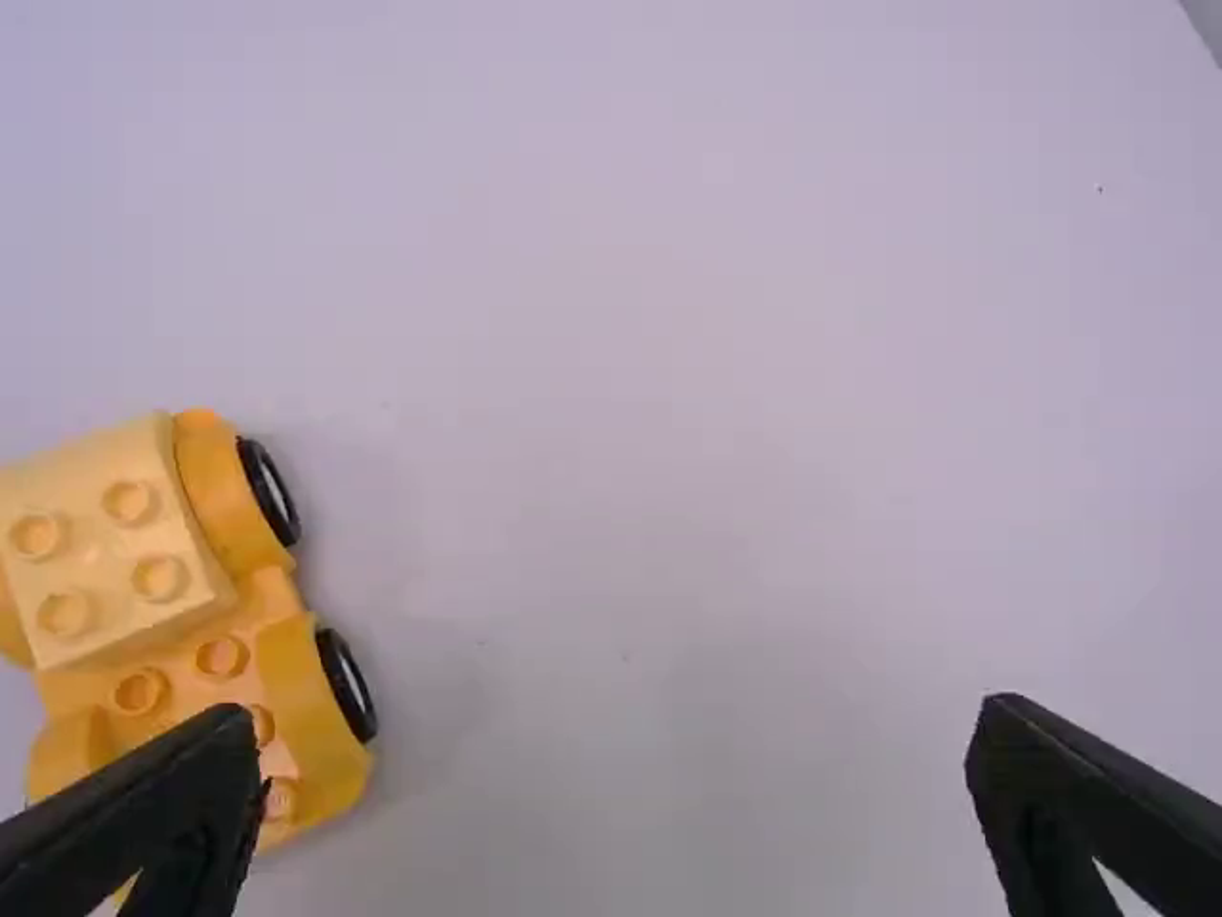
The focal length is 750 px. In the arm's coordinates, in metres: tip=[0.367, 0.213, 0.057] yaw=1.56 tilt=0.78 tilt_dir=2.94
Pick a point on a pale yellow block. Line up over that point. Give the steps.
Pale yellow block: at (115, 545)
Going straight down, the gripper lands at: (549, 724)
Offset right in the image: about -0.088 m
Offset up in the image: about 0.034 m
Image right, in the arm's axes = (cos(yaw), sin(yaw)) = (cos(1.56), sin(1.56)) = (0.011, 1.000)
Image up, in the arm's axes = (-sin(yaw), cos(yaw)) = (-1.000, 0.011)
Move = offset right * image right + offset up * image up = -0.088 * (0.011, 1.000) + 0.034 * (-1.000, 0.011) = (-0.035, -0.088) m
Target = tip + move = (0.367, 0.213) + (-0.035, -0.088) = (0.332, 0.125) m
Distance to move = sqrt((-0.035)^2 + (-0.088)^2) = 0.095 m
Lined up already (within 0.02 m)? 0.095 >= 0.02, so no
